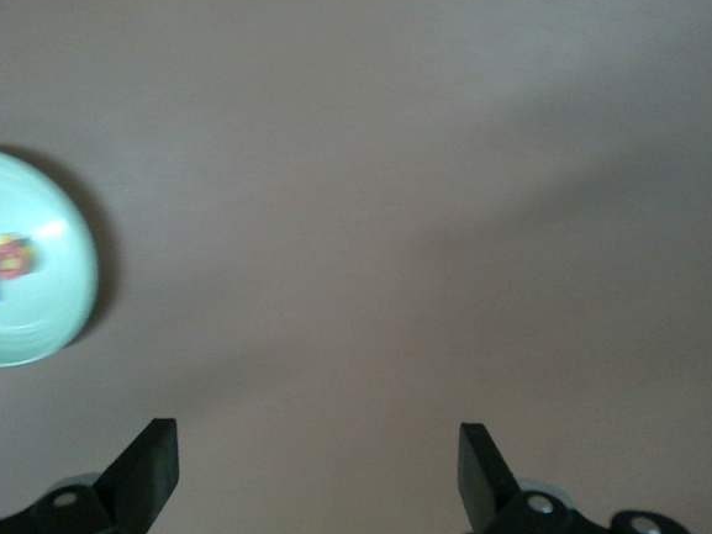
distance camera the mint plate near column 37, row 322
A rough figure will do. -> 45 cm.
How far is the spot at column 210, row 62 to the spot at column 434, row 320? A rough figure will do. -> 30 cm.
Measured from the camera, is the spot at column 468, row 25 farther than the spot at column 434, row 320? -> No.
Tell me: the spot at column 467, row 417 or the spot at column 210, row 62, which is nearer the camera? -> The spot at column 210, row 62.
